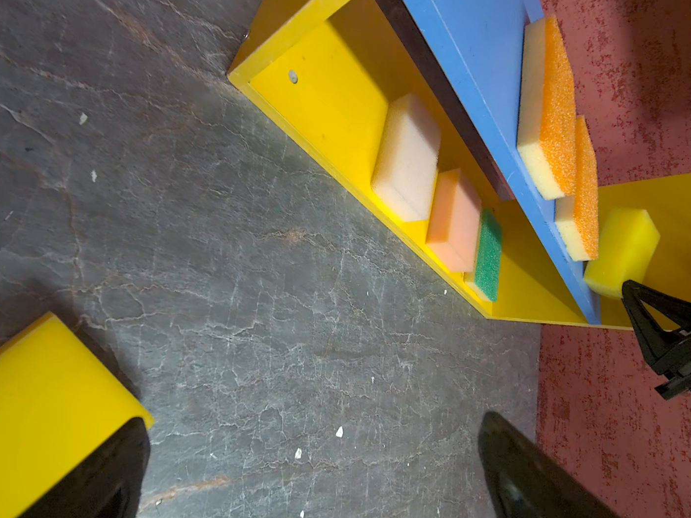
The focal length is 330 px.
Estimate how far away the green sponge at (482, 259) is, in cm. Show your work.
Physical size ~ 12.2 cm
Endpoints: (479, 297), (487, 210)
Size in the image = sqrt((487 - 479)**2 + (297 - 210)**2) = 87 px
Depth = focal length * physical size / size in the image = 330 * 12.2 / 87 = 46.3 cm
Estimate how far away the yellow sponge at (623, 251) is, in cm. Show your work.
Physical size ~ 10.4 cm
Endpoints: (605, 295), (641, 209)
Size in the image = sqrt((641 - 605)**2 + (295 - 209)**2) = 93 px
Depth = focal length * physical size / size in the image = 330 * 10.4 / 93 = 36.9 cm
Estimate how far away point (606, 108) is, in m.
0.494
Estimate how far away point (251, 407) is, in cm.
23.9
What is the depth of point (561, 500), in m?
0.065
